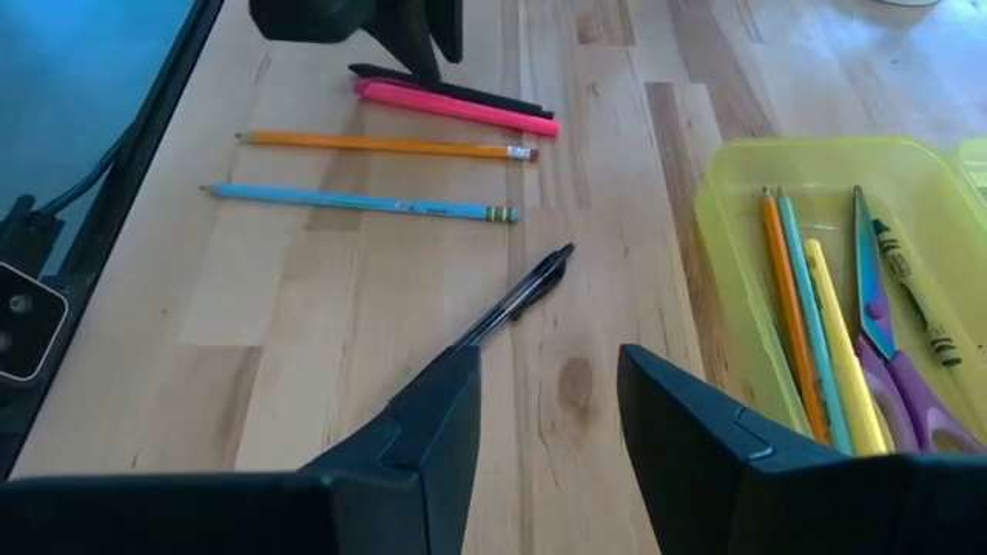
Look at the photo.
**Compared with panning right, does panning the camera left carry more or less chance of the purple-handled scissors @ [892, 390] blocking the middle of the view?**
Less

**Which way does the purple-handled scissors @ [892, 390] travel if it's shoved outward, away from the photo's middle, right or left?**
Right

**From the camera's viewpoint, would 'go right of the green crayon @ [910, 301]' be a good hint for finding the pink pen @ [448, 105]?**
No

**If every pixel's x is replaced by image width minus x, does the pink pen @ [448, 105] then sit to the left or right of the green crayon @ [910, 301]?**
Right

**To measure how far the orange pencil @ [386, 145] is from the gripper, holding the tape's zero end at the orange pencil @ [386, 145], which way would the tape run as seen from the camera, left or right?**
Right

